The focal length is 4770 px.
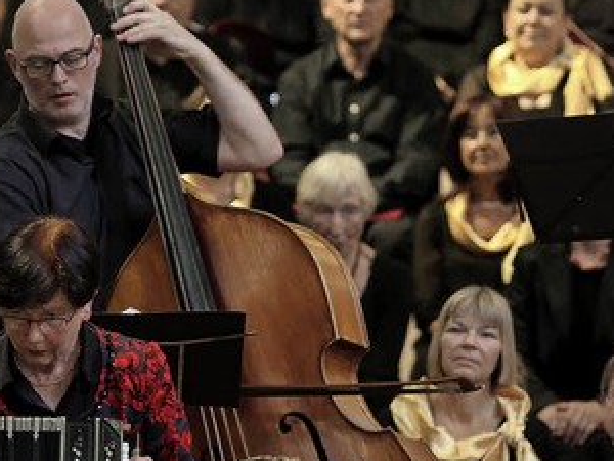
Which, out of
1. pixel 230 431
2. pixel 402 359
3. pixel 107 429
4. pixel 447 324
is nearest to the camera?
pixel 107 429

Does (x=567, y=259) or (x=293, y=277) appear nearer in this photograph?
(x=293, y=277)

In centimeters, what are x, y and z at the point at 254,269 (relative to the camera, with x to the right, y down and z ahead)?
(-11, 8, 1019)

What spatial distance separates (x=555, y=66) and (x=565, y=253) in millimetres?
1548

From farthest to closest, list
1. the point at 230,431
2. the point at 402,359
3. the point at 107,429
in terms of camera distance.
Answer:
the point at 402,359
the point at 230,431
the point at 107,429

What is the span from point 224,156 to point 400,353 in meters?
4.26

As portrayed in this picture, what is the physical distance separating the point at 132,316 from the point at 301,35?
8572 mm

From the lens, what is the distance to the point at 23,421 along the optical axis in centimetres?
832

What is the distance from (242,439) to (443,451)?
3033 mm

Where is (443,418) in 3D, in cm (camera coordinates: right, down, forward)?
(38, 52, 1319)

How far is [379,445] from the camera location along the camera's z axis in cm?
998

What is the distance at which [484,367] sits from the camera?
13159mm

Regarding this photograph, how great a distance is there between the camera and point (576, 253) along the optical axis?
49.2ft

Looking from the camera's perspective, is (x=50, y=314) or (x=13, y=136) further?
(x=13, y=136)

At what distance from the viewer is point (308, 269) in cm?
1013

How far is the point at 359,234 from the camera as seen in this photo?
49.0 feet

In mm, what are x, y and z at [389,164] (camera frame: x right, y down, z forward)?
(289, -228, 16638)

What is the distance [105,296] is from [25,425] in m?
1.95

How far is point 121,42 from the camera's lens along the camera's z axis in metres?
10.3

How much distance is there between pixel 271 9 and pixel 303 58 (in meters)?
0.79

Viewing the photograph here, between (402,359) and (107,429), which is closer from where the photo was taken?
(107,429)

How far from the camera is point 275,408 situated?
32.8 ft

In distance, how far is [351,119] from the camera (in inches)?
656
